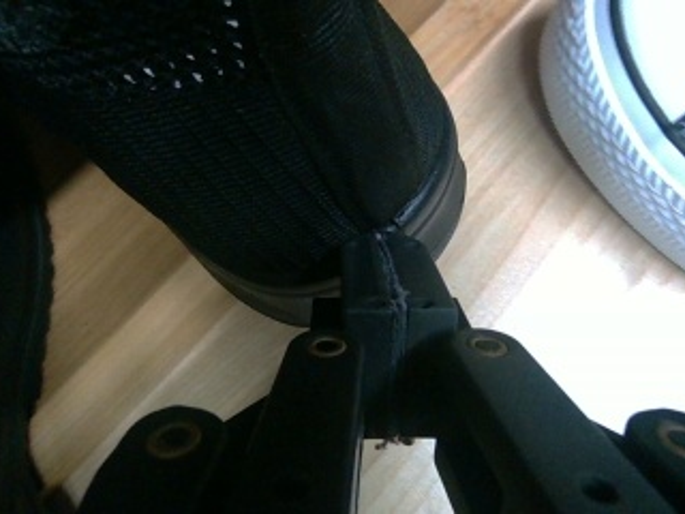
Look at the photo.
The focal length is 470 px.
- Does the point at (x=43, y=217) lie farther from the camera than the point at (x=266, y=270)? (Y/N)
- Y
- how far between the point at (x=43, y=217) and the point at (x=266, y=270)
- ~4.2 inches
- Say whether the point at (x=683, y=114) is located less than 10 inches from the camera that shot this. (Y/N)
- Y
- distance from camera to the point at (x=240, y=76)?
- ~3.1 inches
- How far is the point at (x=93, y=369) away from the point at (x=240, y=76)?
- ~5.1 inches
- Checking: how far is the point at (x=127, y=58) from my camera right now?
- ~2.8 inches
